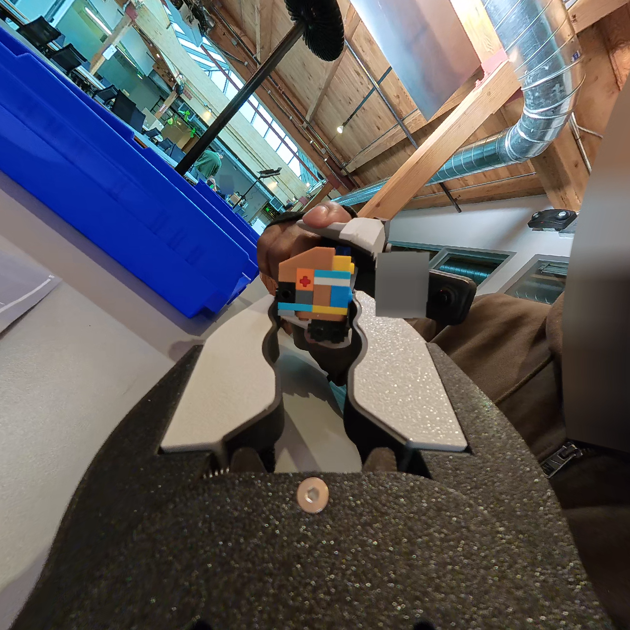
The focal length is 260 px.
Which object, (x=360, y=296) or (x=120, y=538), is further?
(x=360, y=296)

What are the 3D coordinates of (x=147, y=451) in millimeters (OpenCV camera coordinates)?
(-39, 31, 61)

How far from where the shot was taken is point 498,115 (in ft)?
8.011

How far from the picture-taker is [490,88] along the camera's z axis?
5.644 ft

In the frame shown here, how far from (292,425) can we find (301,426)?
0.020 m

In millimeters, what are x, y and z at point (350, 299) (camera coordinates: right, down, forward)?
(16, -7, 119)

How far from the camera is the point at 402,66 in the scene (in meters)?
1.785

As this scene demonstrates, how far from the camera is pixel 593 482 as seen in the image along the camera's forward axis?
8.17 inches

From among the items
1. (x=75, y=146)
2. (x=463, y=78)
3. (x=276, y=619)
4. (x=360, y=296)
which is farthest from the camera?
(x=463, y=78)

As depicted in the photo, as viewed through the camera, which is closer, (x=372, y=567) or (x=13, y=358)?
(x=372, y=567)

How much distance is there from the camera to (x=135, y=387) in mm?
175

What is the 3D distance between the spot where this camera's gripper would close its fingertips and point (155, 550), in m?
0.115

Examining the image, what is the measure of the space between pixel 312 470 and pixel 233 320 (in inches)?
8.30

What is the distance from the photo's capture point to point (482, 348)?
33.7 centimetres

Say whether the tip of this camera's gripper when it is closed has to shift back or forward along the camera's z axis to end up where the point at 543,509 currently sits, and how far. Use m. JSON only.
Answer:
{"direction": "back", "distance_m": 0.093}

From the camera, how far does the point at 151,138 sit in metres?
4.819

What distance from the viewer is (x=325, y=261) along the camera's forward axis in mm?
117

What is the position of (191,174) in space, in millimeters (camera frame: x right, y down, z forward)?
(-1608, -1826, 3440)

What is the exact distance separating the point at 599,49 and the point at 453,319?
114.73 inches

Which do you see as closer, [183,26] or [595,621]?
[595,621]

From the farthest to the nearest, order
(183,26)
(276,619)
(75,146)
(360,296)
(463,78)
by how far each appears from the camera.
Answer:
(183,26) > (463,78) > (75,146) > (360,296) > (276,619)

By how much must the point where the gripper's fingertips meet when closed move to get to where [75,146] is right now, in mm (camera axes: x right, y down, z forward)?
(-224, -148, 103)

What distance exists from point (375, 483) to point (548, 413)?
0.296 metres

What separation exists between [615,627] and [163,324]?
1.299 feet

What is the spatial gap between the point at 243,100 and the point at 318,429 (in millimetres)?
1640

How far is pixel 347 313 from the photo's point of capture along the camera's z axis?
4.73 inches

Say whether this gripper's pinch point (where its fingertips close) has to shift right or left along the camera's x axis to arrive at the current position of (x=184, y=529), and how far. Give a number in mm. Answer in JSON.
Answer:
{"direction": "left", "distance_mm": 22}
